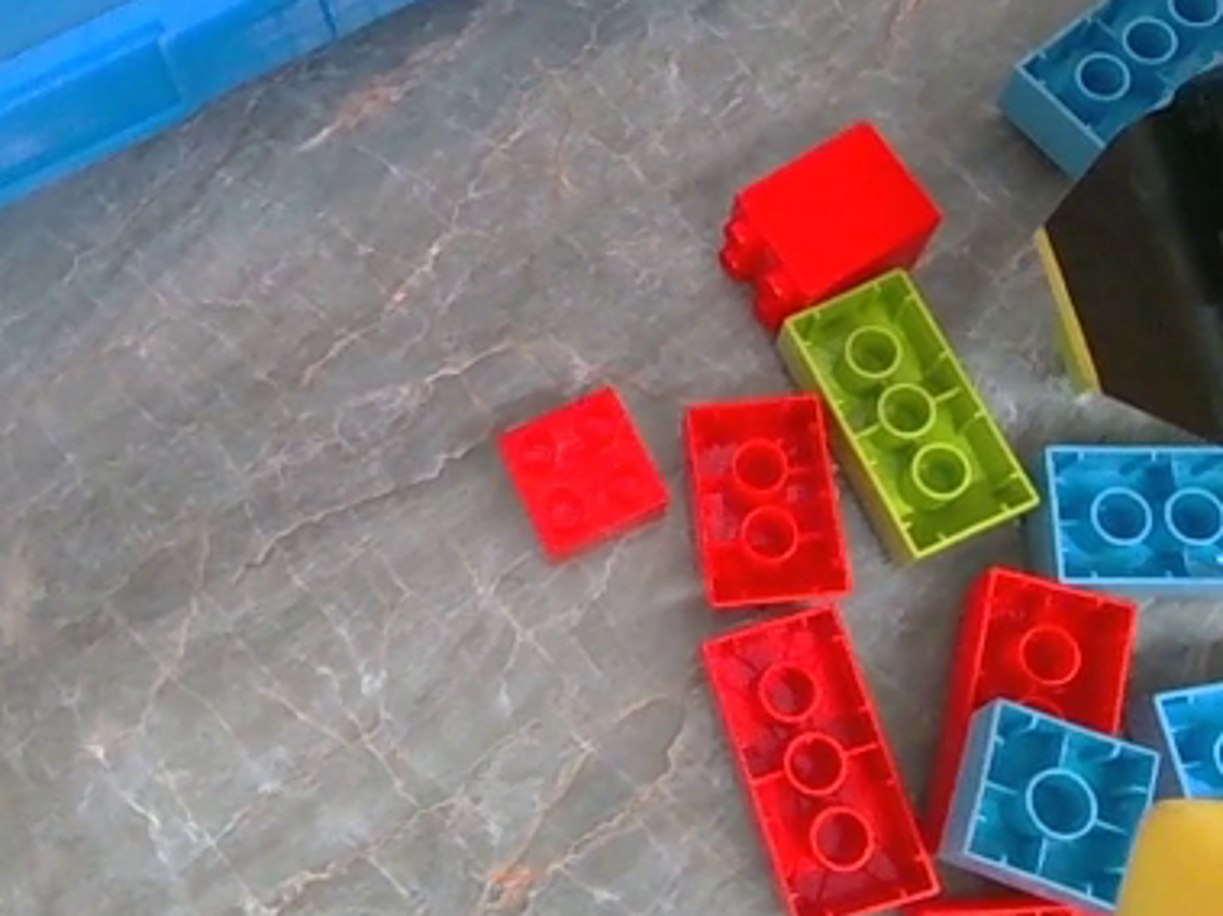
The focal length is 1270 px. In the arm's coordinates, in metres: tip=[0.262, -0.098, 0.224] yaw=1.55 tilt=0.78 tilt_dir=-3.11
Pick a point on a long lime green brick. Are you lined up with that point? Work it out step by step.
Long lime green brick: pixel (924, 449)
Going straight down, the gripper lands at: (560, 825)
Gap right in the picture: about 0.087 m
Gap up in the picture: about 0.082 m
Picture right, in the arm's axes = (cos(yaw), sin(yaw)) = (cos(1.55), sin(1.55)) = (0.021, 1.000)
Picture up, in the arm's axes = (-sin(yaw), cos(yaw)) = (-1.000, 0.021)
Move = gap right * picture right + gap up * picture up = 0.087 * (0.021, 1.000) + 0.082 * (-1.000, 0.021) = (-0.080, 0.089) m
Target = tip + move = (0.262, -0.098) + (-0.080, 0.089) = (0.182, -0.009) m
Length of the move = sqrt((-0.080)^2 + 0.089^2) = 0.120 m
Lined up (within 0.02 m)? 0.120 >= 0.02, so no
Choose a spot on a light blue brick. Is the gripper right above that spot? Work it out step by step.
Light blue brick: pixel (1189, 11)
Going straight down, the gripper lands at: (560, 825)
Gap right in the picture: about 0.169 m
Gap up in the picture: about 0.197 m
Picture right, in the arm's axes = (cos(yaw), sin(yaw)) = (cos(1.55), sin(1.55)) = (0.021, 1.000)
Picture up, in the arm's axes = (-sin(yaw), cos(yaw)) = (-1.000, 0.021)
Move = gap right * picture right + gap up * picture up = 0.169 * (0.021, 1.000) + 0.197 * (-1.000, 0.021) = (-0.193, 0.173) m
Target = tip + move = (0.262, -0.098) + (-0.193, 0.173) = (0.069, 0.075) m
Length of the move = sqrt((-0.193)^2 + 0.173^2) = 0.259 m
Lined up (within 0.02 m)? 0.259 >= 0.02, so no
